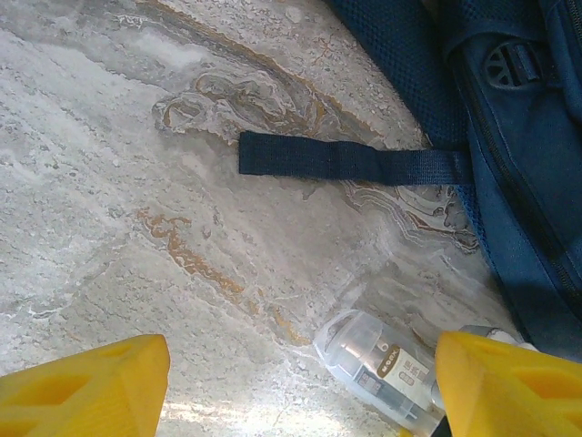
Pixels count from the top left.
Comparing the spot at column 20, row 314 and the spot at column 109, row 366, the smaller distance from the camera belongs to the spot at column 109, row 366.
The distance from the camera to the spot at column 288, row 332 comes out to 0.215 metres.
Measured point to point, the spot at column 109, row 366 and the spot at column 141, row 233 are 0.127 metres apart.
